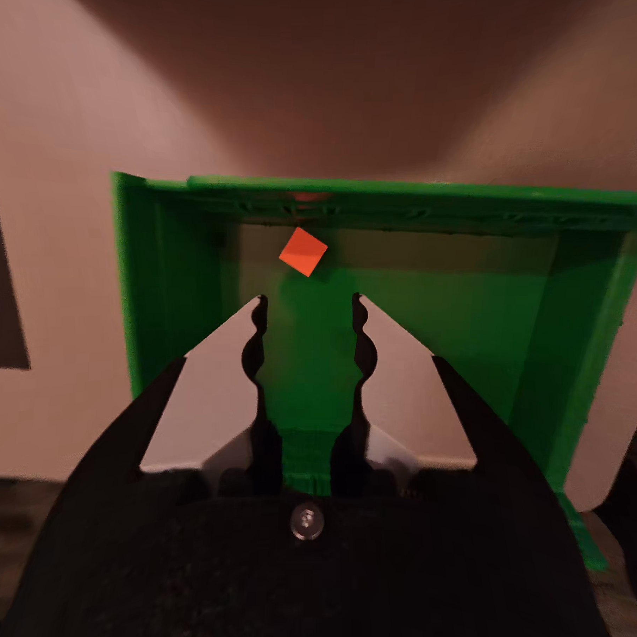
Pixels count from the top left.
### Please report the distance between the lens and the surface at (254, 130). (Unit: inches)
Somewhere near 8.1 inches.

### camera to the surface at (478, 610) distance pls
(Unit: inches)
Maybe 1.6 inches.

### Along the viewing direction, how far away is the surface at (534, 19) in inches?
Around 7.4 inches.

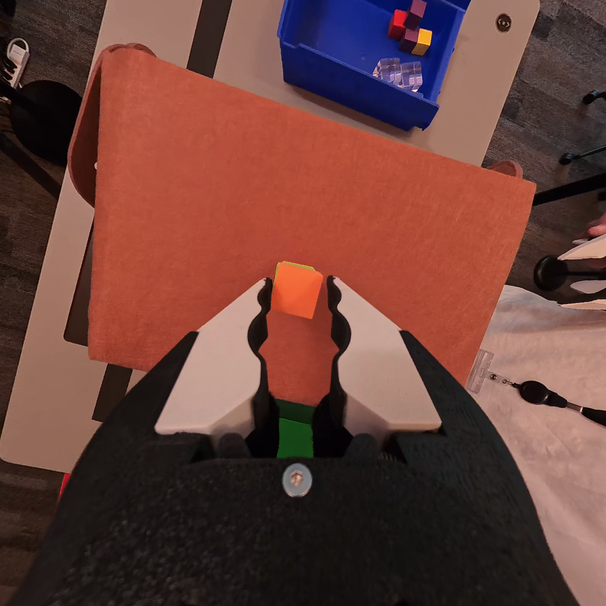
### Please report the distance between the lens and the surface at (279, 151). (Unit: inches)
Somewhere near 8.3 inches.

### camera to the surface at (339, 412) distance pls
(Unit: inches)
Maybe 3.0 inches.

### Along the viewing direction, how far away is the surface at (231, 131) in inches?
Around 8.1 inches.

